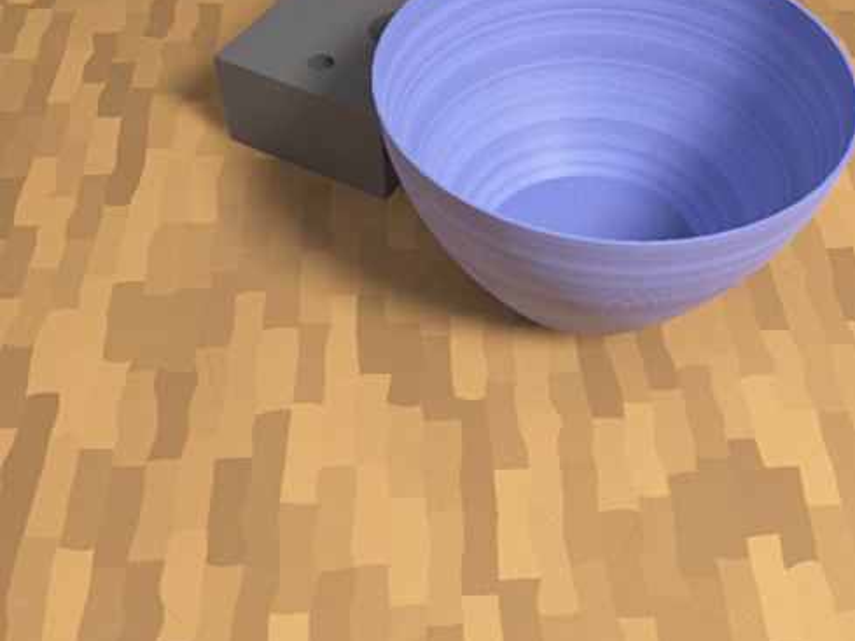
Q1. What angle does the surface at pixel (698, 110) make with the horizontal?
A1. Roughly 61 degrees

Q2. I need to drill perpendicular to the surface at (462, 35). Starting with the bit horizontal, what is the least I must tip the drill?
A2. Roughly 17 degrees

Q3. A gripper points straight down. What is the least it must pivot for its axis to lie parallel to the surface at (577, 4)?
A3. Roughly 16 degrees

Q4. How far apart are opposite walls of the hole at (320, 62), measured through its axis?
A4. Roughly 0.3 inches

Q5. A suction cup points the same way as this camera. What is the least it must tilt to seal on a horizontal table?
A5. Roughly 41 degrees

